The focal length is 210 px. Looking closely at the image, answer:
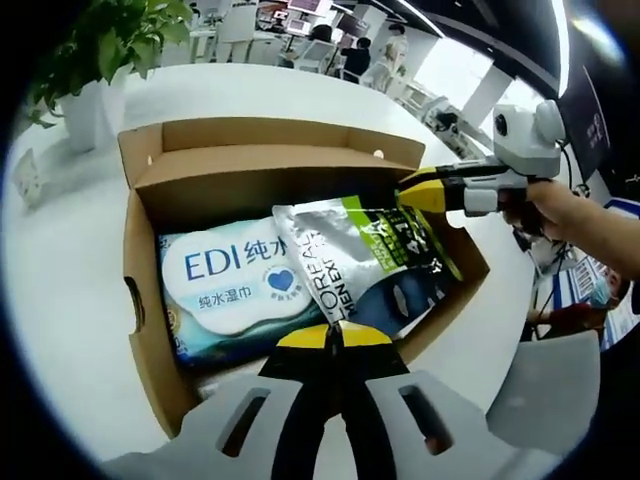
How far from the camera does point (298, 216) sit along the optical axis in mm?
159

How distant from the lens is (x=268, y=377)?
6.0 centimetres

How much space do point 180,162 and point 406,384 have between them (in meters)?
0.219

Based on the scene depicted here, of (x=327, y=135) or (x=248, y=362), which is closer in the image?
(x=248, y=362)

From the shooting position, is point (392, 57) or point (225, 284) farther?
point (392, 57)

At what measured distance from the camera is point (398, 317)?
13.8 cm

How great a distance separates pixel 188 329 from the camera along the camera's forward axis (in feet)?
0.308

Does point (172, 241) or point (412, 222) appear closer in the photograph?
point (172, 241)

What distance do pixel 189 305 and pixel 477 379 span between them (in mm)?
356

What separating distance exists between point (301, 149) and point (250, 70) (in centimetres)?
59.0

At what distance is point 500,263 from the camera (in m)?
0.392

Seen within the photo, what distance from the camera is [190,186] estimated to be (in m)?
0.117

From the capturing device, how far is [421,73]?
3869mm

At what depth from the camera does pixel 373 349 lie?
80 millimetres

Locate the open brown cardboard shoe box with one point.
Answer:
(150, 330)

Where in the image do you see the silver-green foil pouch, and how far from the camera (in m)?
[370, 262], 0.154 m

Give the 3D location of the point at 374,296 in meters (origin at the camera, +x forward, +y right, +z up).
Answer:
(0.140, 0.032, -0.045)

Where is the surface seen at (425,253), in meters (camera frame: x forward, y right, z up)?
(0.186, 0.092, -0.021)

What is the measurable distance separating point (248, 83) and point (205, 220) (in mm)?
529
